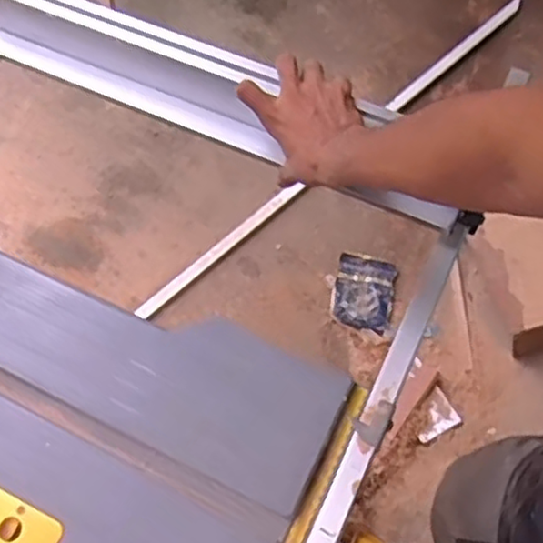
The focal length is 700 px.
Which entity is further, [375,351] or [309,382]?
[375,351]

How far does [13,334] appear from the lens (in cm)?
67.6

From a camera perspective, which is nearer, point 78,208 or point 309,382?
point 309,382

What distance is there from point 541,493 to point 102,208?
1293mm

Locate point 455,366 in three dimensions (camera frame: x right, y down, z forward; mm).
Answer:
(383, 197, 1475)

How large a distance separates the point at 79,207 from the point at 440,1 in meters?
1.126

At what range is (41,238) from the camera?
65.08 inches

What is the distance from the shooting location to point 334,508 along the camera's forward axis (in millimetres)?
616

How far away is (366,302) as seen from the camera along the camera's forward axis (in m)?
1.579

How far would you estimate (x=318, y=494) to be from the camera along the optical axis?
0.621 meters

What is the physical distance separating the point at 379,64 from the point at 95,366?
1459 millimetres

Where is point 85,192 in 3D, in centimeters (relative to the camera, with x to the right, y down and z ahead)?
(-45.3, -19.3, 169.8)

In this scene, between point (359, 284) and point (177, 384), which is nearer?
point (177, 384)

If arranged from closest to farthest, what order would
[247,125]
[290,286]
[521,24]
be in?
[247,125] < [290,286] < [521,24]

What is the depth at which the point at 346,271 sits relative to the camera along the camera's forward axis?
63.19 inches

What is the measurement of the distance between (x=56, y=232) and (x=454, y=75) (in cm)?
108.5

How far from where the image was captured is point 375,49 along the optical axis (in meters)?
1.892

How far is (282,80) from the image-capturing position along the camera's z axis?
67.6 cm

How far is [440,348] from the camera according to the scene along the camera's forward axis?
1497mm

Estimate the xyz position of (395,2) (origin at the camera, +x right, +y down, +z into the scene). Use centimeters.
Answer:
(34.0, -74.1, 192.3)

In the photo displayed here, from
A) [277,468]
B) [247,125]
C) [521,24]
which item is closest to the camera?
[277,468]

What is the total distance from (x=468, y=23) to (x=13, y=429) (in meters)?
1.709

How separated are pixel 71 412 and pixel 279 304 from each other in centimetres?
94.1
